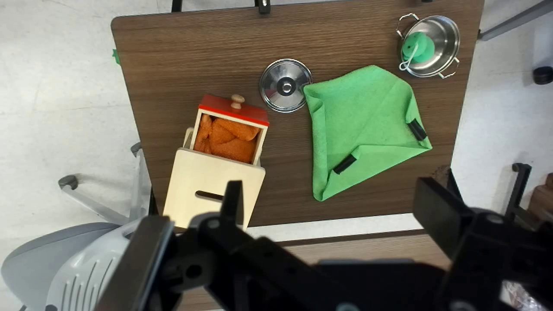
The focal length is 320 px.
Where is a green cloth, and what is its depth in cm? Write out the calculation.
Pixel: (367, 125)
Endpoints: (312, 144), (418, 108)
Span in pixels = sqrt((418 - 312)^2 + (144 - 108)^2) = 112 px
Actual span ≈ 21.0 cm
Distance = focal length * actual span / span in pixels = 320 * 21.0 / 112 = 60.0 cm
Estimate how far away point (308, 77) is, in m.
0.573
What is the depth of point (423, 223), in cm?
15.5
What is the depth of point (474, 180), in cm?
148.4
